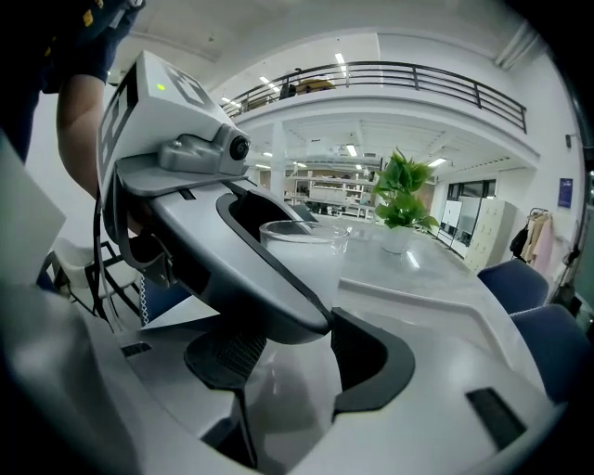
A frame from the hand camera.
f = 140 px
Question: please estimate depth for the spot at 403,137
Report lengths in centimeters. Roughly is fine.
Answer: 241 cm.

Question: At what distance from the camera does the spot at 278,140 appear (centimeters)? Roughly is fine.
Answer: 256 cm.

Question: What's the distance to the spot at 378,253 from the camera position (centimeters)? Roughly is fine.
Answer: 42 cm.

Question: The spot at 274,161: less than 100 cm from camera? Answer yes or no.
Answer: No.

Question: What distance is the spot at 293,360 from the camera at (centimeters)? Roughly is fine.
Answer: 12 cm.

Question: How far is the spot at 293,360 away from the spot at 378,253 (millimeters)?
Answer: 405 mm.

